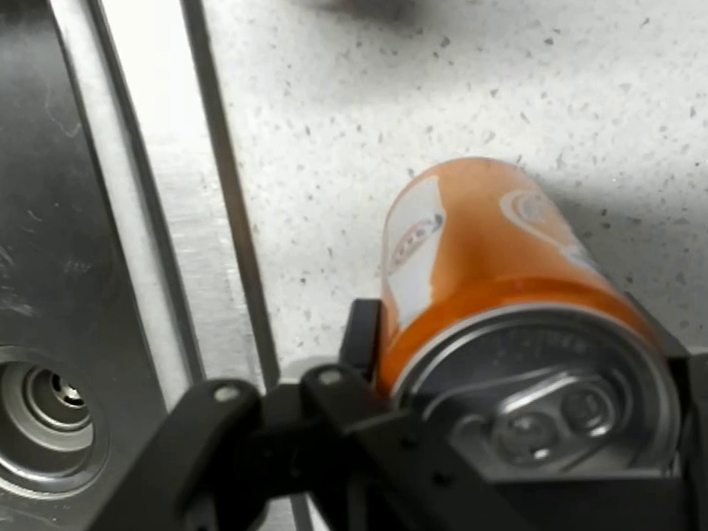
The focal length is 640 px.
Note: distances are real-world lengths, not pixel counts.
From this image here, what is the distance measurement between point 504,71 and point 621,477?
0.14 m

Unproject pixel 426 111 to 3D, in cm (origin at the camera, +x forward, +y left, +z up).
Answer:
(20.3, -2.3, 4.9)

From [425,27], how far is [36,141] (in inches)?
10.35

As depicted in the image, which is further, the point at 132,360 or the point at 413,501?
the point at 132,360

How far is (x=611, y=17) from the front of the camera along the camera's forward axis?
0.612ft

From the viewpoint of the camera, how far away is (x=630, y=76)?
19.1 cm

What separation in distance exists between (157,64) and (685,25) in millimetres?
162

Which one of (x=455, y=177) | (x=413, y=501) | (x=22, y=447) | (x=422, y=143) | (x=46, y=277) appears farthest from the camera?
(x=22, y=447)

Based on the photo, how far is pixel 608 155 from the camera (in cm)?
19.9

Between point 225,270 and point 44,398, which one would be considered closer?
point 225,270

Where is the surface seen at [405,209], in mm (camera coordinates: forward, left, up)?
(187, -15, 16)

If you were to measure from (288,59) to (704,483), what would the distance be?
0.17m

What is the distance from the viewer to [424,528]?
0.267 ft

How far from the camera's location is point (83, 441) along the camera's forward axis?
18.22 inches

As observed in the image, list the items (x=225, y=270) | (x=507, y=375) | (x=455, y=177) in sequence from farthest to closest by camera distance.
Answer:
(x=225, y=270) → (x=455, y=177) → (x=507, y=375)

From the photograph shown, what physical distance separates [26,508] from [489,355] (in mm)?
450

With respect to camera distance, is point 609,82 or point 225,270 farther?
point 225,270

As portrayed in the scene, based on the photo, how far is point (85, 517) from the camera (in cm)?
45.0

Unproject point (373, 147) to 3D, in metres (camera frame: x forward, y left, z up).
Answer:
(0.209, -0.006, 0.039)

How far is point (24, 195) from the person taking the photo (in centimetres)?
37.8

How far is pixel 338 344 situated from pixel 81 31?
136mm

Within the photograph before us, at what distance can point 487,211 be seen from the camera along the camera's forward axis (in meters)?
0.16

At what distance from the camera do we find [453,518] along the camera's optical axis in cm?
7.8
